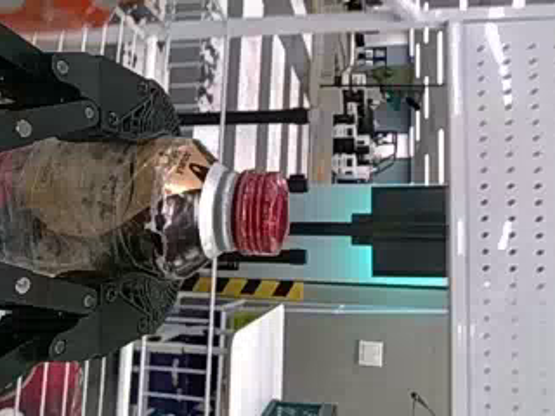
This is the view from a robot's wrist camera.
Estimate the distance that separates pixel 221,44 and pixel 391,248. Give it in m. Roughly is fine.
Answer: 2.3 m.
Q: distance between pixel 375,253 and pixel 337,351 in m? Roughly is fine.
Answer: 0.9 m.
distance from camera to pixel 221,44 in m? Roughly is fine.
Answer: 2.9 m.
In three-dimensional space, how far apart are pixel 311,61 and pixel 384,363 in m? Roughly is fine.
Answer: 6.0 m.
